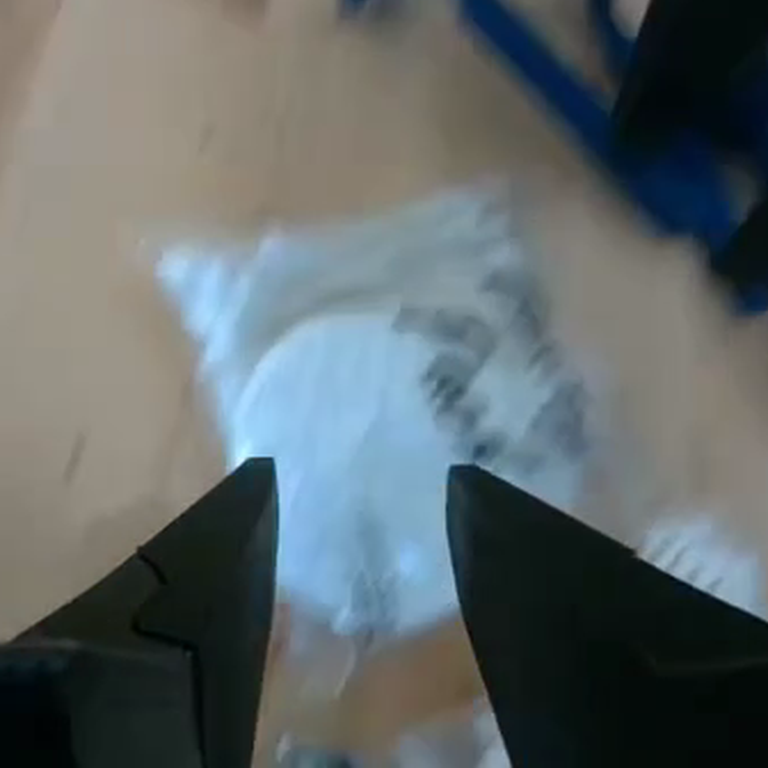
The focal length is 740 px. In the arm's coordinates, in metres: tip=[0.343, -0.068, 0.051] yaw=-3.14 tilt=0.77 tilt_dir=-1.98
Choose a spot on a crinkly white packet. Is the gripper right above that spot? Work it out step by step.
Crinkly white packet: pixel (357, 424)
Spot straight below the gripper: (270, 528)
Error right in the picture ≈ 0.018 m
Error up in the picture ≈ 0.023 m
Picture right, in the arm's axes = (cos(yaw), sin(yaw)) = (cos(-3.14), sin(-3.14)) = (-1.000, -0.002)
Picture up, in the arm's axes = (-sin(yaw), cos(yaw)) = (0.002, -1.000)
Move = error right × picture right + error up × picture up = 0.018 × (-1.000, -0.002) + 0.023 × (0.002, -1.000) = (-0.018, -0.023) m
Goal = tip + move = (0.343, -0.068) + (-0.018, -0.023) = (0.325, -0.091) m
Length of the move = √((-0.018)² + (-0.023)²) = 0.029 m
Lined up (within 0.02 m)? 0.029 ≥ 0.02, so no
